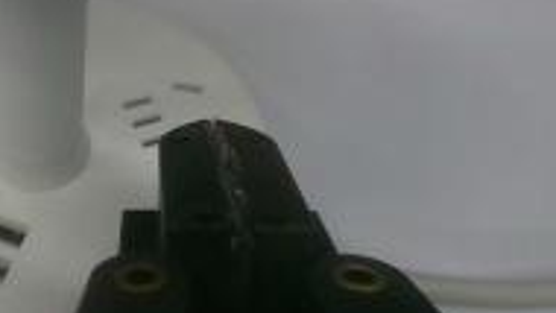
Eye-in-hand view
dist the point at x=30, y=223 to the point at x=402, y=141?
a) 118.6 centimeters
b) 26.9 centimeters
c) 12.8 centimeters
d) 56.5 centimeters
c

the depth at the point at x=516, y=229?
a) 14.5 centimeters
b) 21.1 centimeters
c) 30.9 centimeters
b

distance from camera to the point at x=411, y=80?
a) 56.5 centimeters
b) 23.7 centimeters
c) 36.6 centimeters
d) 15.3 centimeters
b

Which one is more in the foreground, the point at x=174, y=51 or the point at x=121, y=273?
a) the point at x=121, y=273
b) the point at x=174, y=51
a

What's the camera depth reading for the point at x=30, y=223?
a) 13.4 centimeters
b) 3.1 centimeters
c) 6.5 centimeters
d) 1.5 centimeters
a

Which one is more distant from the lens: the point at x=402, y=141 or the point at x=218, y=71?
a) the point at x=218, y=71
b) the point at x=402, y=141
b

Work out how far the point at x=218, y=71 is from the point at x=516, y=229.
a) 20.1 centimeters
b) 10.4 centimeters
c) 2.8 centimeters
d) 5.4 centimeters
b

